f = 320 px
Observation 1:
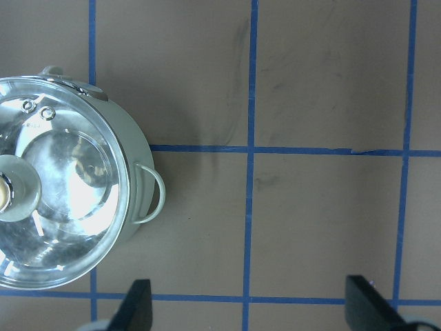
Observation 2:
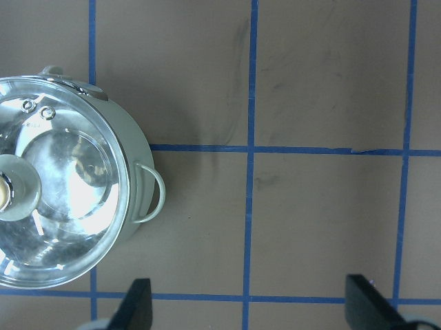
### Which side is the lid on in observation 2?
left

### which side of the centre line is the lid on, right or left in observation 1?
left

